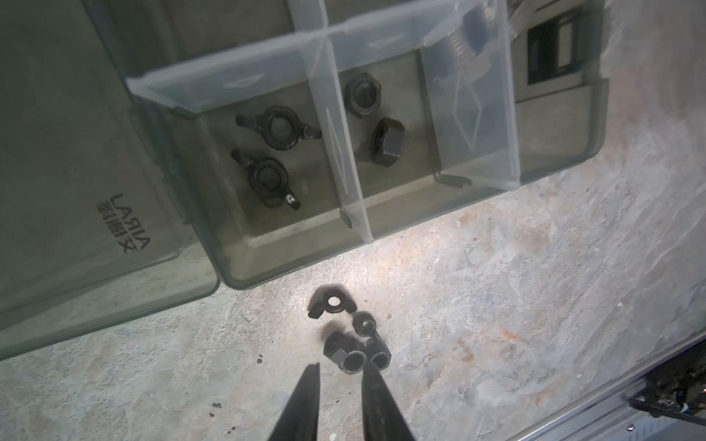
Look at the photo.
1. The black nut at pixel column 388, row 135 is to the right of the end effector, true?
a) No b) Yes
b) Yes
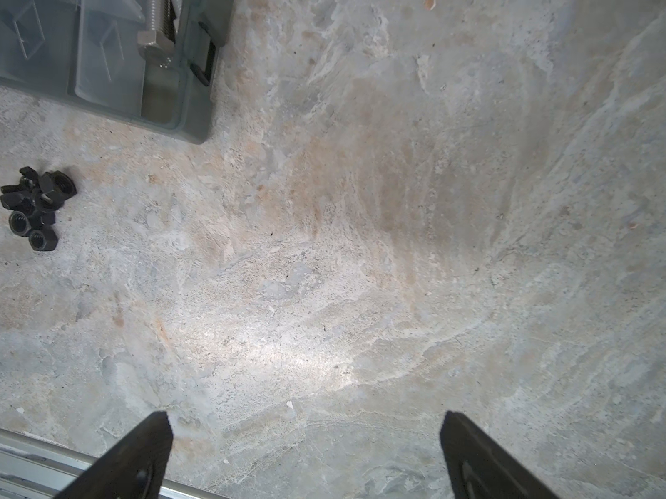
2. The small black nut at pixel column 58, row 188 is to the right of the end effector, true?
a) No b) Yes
a) No
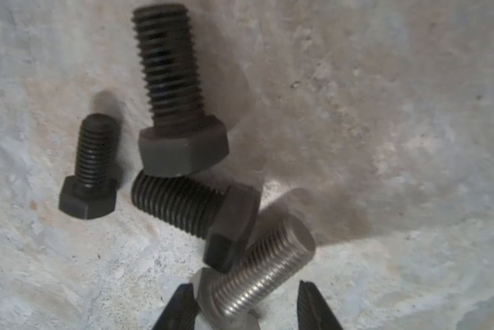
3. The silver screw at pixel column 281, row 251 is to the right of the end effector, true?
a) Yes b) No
a) Yes
